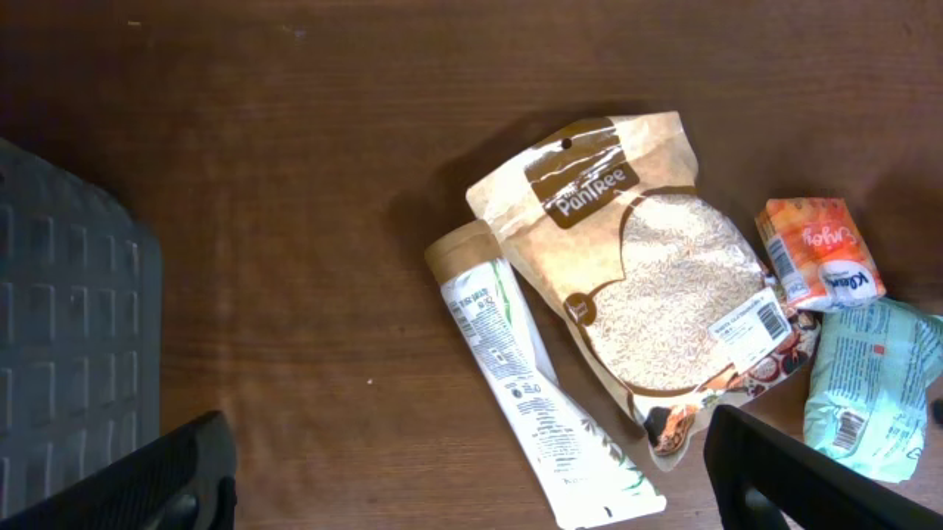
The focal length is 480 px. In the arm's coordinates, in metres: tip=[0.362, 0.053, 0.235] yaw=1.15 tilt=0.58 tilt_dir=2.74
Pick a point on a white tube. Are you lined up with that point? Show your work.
White tube: at (597, 488)
Where the gripper would land: (474, 360)
Offset right in the picture ≈ 0.079 m
Offset up in the picture ≈ -0.079 m
Picture right, in the arm's axes = (cos(yaw), sin(yaw)) = (cos(1.15), sin(1.15)) = (0.408, 0.913)
Picture up, in the arm's axes = (-sin(yaw), cos(yaw)) = (-0.913, 0.408)
Move = offset right × picture right + offset up × picture up = 0.079 × (0.408, 0.913) + (-0.079) × (-0.913, 0.408) = (0.104, 0.040) m
Goal = tip + move = (0.362, 0.053) + (0.104, 0.040) = (0.466, 0.093) m
Length of the move = √(0.104² + 0.040²) = 0.111 m
Lined up (within 0.02 m)? 0.111 ≥ 0.02, so no
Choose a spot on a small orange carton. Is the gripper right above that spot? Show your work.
Small orange carton: at (819, 256)
Where the gripper would land: (474, 360)
Offset right in the picture ≈ 0.226 m
Offset up in the picture ≈ 0.070 m
Picture right, in the arm's axes = (cos(yaw), sin(yaw)) = (cos(1.15), sin(1.15)) = (0.408, 0.913)
Picture up, in the arm's axes = (-sin(yaw), cos(yaw)) = (-0.913, 0.408)
Move = offset right × picture right + offset up × picture up = 0.226 × (0.408, 0.913) + 0.070 × (-0.913, 0.408) = (0.028, 0.235) m
Goal = tip + move = (0.362, 0.053) + (0.028, 0.235) = (0.390, 0.288) m
Length of the move = √(0.028² + 0.235²) = 0.237 m
Lined up (within 0.02 m)? 0.237 ≥ 0.02, so no
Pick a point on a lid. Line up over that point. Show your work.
Lid: at (466, 248)
Where the gripper would land: (474, 360)
Offset right in the picture ≈ -0.005 m
Offset up in the picture ≈ 0.070 m
Picture right, in the arm's axes = (cos(yaw), sin(yaw)) = (cos(1.15), sin(1.15)) = (0.408, 0.913)
Picture up, in the arm's axes = (-sin(yaw), cos(yaw)) = (-0.913, 0.408)
Move = offset right × picture right + offset up × picture up = -0.005 × (0.408, 0.913) + 0.070 × (-0.913, 0.408) = (-0.066, 0.024) m
Goal = tip + move = (0.362, 0.053) + (-0.066, 0.024) = (0.296, 0.077) m
Length of the move = √((-0.066)² + 0.024²) = 0.070 m
Lined up to begin with (within 0.02 m)? 0.070 ≥ 0.02, so no
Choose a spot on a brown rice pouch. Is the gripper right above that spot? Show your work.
Brown rice pouch: at (637, 259)
Where the gripper would land: (474, 360)
Offset right in the picture ≈ 0.113 m
Offset up in the picture ≈ 0.069 m
Picture right, in the arm's axes = (cos(yaw), sin(yaw)) = (cos(1.15), sin(1.15)) = (0.408, 0.913)
Picture up, in the arm's axes = (-sin(yaw), cos(yaw)) = (-0.913, 0.408)
Move = offset right × picture right + offset up × picture up = 0.113 × (0.408, 0.913) + 0.069 × (-0.913, 0.408) = (-0.017, 0.131) m
Goal = tip + move = (0.362, 0.053) + (-0.017, 0.131) = (0.345, 0.184) m
Length of the move = √((-0.017)² + 0.131²) = 0.132 m
Lined up (within 0.02 m)? 0.132 ≥ 0.02, so no
